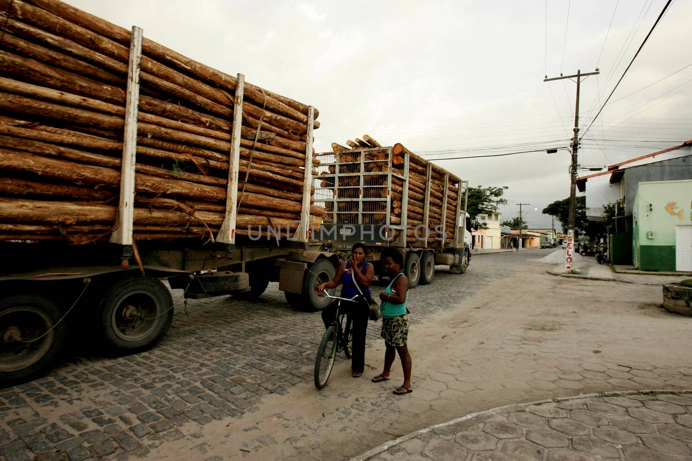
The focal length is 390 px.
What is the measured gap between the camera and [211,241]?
5781 millimetres

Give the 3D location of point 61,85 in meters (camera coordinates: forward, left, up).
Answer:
(4.07, 3.00, 1.53)

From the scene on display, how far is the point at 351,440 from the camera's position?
3.06 metres

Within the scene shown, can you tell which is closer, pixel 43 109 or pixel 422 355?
pixel 43 109

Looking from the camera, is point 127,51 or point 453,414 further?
point 127,51

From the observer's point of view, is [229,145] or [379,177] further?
[379,177]

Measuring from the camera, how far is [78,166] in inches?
165

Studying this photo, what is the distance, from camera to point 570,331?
6.52 metres

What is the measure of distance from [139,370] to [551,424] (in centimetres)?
414

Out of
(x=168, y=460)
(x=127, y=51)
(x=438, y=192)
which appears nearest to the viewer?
(x=168, y=460)

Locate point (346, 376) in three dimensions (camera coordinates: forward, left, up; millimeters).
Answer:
(4387, -7, -1661)

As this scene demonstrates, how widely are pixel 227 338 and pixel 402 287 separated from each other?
3.13 metres

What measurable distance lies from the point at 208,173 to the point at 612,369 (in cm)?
578

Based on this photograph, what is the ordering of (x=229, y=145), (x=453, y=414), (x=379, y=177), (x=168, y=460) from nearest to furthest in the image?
1. (x=168, y=460)
2. (x=453, y=414)
3. (x=229, y=145)
4. (x=379, y=177)

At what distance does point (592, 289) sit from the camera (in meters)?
12.6

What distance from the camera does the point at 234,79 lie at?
582 centimetres

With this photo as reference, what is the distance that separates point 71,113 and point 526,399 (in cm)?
551

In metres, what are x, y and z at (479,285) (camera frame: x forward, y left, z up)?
(12.93, -4.48, -1.84)

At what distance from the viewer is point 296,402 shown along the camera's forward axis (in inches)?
144

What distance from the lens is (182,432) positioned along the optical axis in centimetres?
307

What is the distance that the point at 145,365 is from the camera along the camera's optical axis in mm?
4461

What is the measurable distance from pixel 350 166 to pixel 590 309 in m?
7.08

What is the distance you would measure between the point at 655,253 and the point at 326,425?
66.5ft
